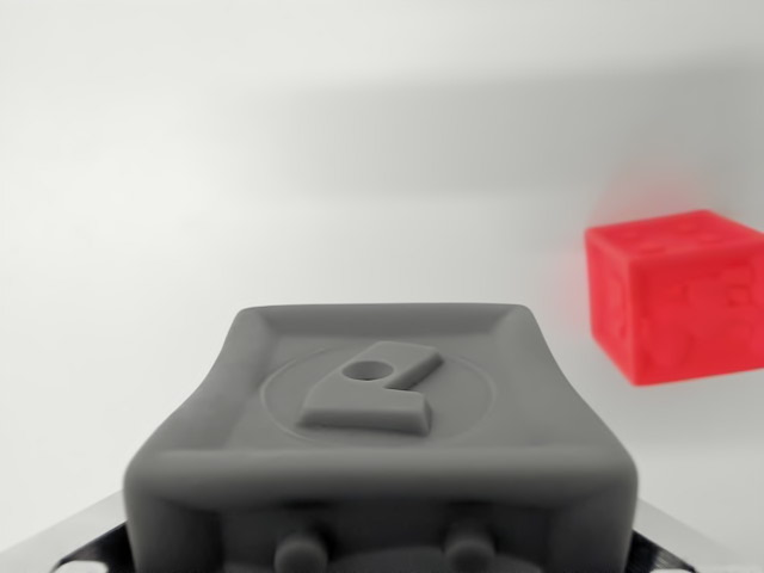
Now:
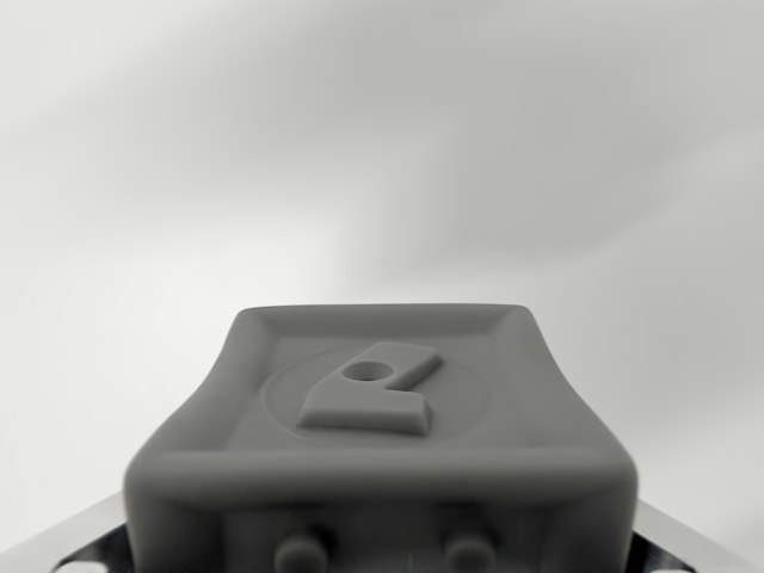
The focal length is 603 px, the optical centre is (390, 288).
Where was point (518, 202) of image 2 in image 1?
out of view
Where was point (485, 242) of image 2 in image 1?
out of view
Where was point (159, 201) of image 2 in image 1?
out of view
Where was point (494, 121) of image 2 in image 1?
out of view
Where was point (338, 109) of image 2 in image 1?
out of view
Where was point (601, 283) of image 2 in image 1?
out of view
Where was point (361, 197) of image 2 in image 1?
out of view
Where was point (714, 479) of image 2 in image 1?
[52, 428]
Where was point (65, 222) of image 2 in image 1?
out of view
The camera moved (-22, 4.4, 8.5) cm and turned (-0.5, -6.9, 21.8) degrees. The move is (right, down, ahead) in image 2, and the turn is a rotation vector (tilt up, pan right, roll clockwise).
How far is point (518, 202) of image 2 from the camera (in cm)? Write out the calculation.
In image 1: out of view, so can't triangulate
Estimated depth ~ 20.7 cm
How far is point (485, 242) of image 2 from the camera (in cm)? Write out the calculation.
In image 1: out of view, so can't triangulate
Estimated depth ~ 21.1 cm
